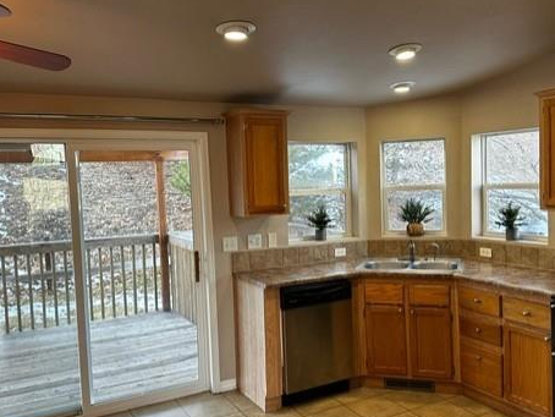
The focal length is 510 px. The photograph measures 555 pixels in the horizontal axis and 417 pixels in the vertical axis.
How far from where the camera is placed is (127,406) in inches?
156

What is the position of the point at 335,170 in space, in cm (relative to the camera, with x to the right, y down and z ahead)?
(55, -36, 485)

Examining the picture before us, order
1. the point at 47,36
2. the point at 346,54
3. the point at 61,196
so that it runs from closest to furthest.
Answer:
the point at 47,36 < the point at 346,54 < the point at 61,196

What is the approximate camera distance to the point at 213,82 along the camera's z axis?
3.64 metres

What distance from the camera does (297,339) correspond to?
12.6 feet

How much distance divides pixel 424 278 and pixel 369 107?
1733mm

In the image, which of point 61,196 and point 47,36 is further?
point 61,196

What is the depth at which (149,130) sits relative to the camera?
155 inches

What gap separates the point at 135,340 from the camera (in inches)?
164

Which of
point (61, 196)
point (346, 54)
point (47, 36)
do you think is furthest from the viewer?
point (61, 196)

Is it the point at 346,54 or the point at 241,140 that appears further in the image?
the point at 241,140

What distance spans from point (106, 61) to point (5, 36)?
1.97ft

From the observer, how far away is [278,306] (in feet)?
12.4

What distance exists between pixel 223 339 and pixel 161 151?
1.59m

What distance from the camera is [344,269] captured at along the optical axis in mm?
4160

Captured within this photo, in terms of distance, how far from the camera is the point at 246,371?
411cm

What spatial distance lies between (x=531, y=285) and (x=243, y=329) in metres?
2.16

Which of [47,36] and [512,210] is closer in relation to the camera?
[47,36]

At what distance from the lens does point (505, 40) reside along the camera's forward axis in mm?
3211

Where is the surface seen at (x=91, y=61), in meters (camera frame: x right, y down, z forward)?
(-1.07, -0.84, 3.03)

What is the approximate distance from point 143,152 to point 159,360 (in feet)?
5.49

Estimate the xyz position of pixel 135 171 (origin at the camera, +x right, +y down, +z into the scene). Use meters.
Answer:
(-1.09, -0.28, 4.04)

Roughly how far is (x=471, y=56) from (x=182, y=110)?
85.0 inches
